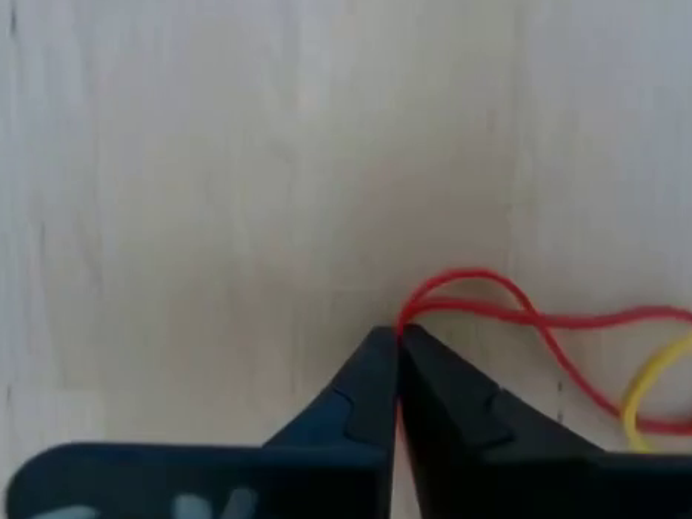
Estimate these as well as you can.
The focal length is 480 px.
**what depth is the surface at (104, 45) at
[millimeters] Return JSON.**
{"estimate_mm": 102}

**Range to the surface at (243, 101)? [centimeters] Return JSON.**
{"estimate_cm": 10.1}

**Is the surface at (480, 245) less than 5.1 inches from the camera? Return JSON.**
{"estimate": true}

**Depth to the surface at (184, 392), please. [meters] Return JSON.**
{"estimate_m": 0.110}

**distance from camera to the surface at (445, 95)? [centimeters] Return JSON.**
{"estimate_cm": 9.7}

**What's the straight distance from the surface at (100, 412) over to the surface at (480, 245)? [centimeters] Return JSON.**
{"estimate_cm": 9.6}

